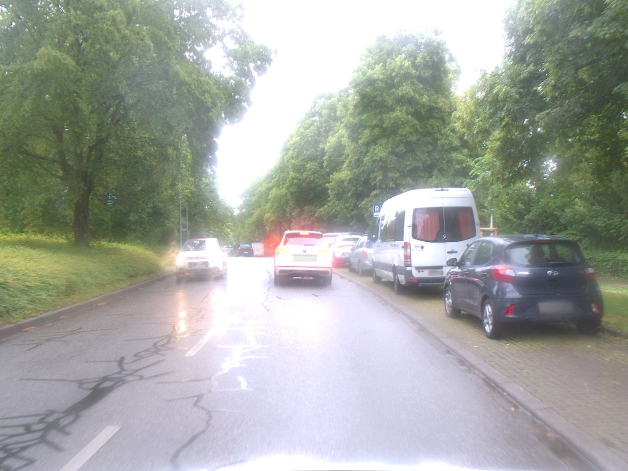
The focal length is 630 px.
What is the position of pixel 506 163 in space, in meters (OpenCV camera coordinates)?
(4.43, -1.58, 14.40)

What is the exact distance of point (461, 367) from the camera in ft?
25.0

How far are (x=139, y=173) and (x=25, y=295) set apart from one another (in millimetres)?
9370

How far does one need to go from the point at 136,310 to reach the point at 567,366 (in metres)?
9.62

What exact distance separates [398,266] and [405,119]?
862 inches

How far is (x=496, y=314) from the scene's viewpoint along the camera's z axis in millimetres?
9148

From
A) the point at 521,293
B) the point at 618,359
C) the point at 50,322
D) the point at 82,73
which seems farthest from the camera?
the point at 82,73

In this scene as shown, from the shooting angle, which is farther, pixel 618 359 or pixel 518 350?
pixel 518 350

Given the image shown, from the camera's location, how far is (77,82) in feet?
58.6

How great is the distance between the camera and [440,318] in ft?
39.0

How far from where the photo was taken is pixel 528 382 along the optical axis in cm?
659

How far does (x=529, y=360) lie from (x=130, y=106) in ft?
54.5

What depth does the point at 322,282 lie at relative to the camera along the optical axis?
69.9 feet

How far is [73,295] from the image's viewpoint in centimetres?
1535

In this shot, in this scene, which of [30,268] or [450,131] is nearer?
[30,268]

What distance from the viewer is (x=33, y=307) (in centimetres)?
1223

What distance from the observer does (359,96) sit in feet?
129

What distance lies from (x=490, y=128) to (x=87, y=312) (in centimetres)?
959

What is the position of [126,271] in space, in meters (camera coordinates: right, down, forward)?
(-5.96, 1.10, 20.38)

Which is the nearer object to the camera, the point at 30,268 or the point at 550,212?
the point at 30,268

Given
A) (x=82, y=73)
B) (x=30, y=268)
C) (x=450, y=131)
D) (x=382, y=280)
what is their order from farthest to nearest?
(x=450, y=131), (x=382, y=280), (x=82, y=73), (x=30, y=268)

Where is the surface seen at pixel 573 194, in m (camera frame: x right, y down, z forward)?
(16.40, -2.46, 39.45)

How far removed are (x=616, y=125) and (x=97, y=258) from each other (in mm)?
15617
